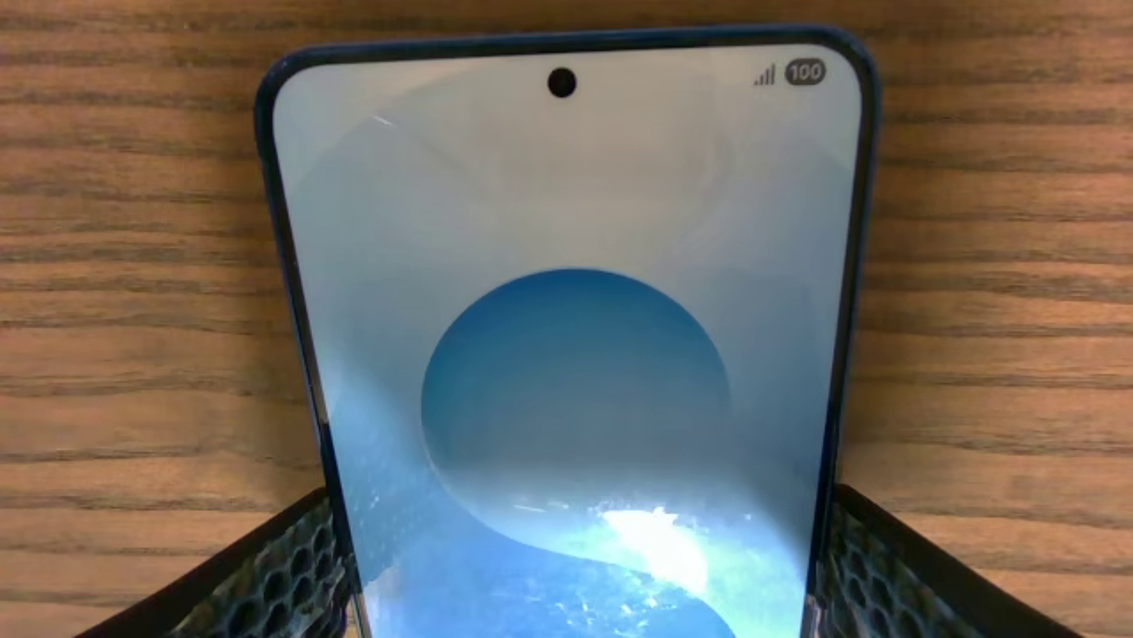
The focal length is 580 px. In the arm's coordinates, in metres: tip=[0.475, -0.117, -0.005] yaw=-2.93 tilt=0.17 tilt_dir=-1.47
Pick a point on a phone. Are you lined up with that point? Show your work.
Phone: at (569, 202)
Spot straight below the gripper: (565, 523)
Offset right in the picture ≈ 0.000 m
Offset up in the picture ≈ 0.053 m
Picture right, in the arm's axes = (cos(yaw), sin(yaw)) = (cos(-2.93), sin(-2.93)) = (-0.978, -0.210)
Picture up, in the arm's axes = (-sin(yaw), cos(yaw)) = (0.210, -0.978)
Move = offset right · picture right + offset up · picture up = 0.000 · (-0.978, -0.210) + 0.053 · (0.210, -0.978) = (0.011, -0.052) m
New position = tip + move = (0.475, -0.117) + (0.011, -0.052) = (0.486, -0.169) m
Length of the move = √(0.011² + (-0.052)²) = 0.053 m
Lined up (within 0.02 m)? 0.053 ≥ 0.02, so no
